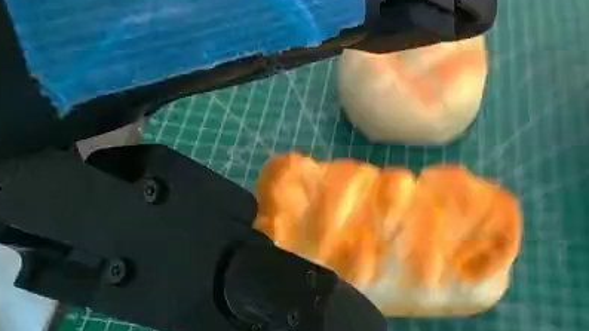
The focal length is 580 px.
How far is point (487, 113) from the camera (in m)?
0.326
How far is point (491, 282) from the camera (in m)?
0.213
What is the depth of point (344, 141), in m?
0.304
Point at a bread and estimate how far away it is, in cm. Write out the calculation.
Pixel: (416, 95)
Opposite edges: (341, 102), (484, 88)
Apparent span = √((484 - 341)² + (102 - 88)²) = 144 px
Real span ≈ 7.2 cm
Distance from the camera = focal length × real span / apparent span = 580 × 7.2 / 144 = 29.0 cm
